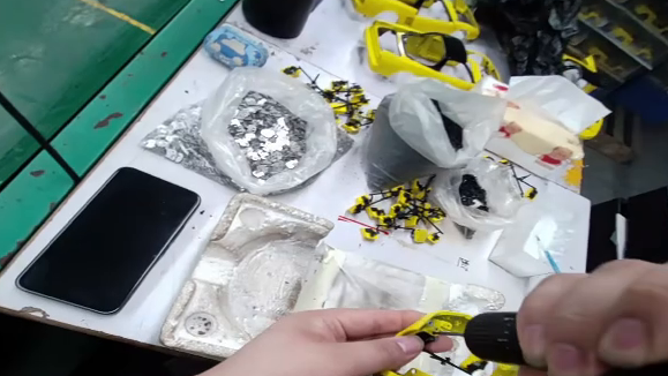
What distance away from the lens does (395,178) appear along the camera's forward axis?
44.3cm

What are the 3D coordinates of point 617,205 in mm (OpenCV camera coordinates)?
(610, 62, 848)

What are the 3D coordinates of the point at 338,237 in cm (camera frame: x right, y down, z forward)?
(0.5, 7.0, 38.2)

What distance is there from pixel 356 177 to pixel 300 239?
0.159 meters

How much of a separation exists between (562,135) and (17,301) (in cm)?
65.8

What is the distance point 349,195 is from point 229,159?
140mm

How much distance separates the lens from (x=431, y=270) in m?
0.403

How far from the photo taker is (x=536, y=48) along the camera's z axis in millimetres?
708

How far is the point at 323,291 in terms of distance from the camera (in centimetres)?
31.8

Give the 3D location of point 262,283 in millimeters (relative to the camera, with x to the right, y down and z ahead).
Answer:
(-57, 100, 273)

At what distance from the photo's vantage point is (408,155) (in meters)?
0.437

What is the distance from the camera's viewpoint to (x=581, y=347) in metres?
0.109

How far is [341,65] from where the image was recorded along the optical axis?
1.882ft

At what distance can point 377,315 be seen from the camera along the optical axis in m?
0.221

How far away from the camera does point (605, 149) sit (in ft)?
7.537

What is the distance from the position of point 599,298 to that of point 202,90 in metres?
0.419
